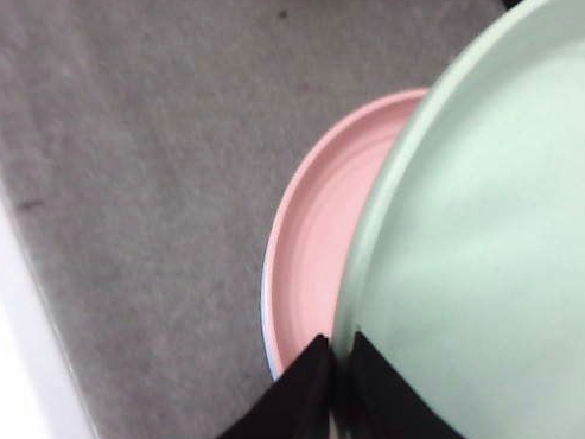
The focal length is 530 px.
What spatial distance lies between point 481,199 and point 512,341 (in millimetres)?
45

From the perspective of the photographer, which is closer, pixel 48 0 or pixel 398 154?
pixel 398 154

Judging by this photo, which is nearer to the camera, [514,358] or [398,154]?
[398,154]

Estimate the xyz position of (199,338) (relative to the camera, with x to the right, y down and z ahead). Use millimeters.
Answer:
(-41, 53, 240)

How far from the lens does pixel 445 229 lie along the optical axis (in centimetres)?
13.0

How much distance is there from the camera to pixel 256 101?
10.92 inches

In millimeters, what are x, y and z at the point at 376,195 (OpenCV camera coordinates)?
(16, -5, 103)

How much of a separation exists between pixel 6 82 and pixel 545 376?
24.7 centimetres

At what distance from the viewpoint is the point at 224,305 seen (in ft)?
0.810

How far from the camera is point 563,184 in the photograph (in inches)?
5.62

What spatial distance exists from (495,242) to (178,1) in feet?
0.706

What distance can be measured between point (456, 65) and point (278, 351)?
0.496 ft

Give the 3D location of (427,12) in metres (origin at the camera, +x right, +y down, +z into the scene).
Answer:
(0.082, -0.126, 0.322)

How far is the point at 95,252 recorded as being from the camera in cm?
23.9

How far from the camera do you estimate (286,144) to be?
27.6cm

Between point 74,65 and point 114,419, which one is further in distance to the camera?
point 74,65

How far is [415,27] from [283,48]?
0.086 meters

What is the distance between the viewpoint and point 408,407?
8.6 centimetres

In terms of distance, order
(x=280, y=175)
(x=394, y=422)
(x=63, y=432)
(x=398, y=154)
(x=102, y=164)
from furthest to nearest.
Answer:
(x=280, y=175), (x=102, y=164), (x=63, y=432), (x=398, y=154), (x=394, y=422)

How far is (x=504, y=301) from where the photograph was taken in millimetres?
143

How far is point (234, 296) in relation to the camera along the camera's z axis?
24.9 centimetres

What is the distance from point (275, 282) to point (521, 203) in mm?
116

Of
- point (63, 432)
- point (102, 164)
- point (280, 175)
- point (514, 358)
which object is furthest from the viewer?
point (280, 175)
